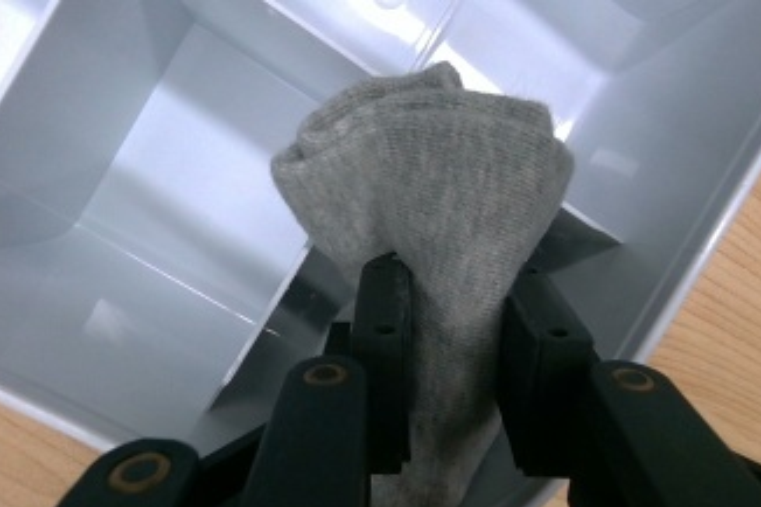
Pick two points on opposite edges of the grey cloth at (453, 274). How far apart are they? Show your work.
Real size ≈ 6.9 cm
Endpoints: (395, 77), (498, 424)
Apparent size = √((498 - 395)² + (424 - 77)²) = 362 px
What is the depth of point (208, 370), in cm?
11.3
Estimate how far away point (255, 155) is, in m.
0.151
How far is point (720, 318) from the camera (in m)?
0.186
